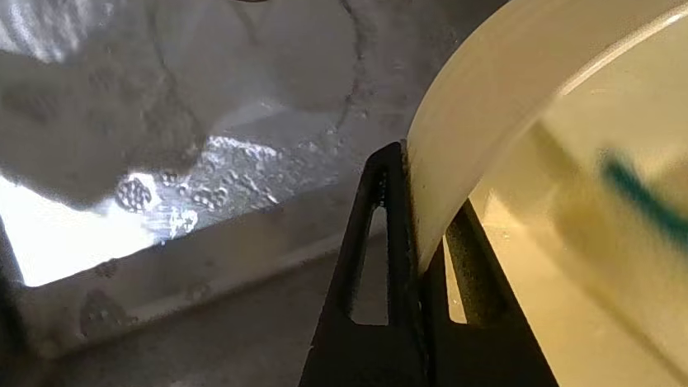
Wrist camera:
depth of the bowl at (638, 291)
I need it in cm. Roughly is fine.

16

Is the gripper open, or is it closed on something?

Closed on a rim

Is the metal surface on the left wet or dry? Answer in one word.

Wet

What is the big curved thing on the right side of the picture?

A pale yellow bowl or container

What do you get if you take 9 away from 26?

17

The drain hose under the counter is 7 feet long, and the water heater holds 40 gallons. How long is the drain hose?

The drain hose is 7 feet long.

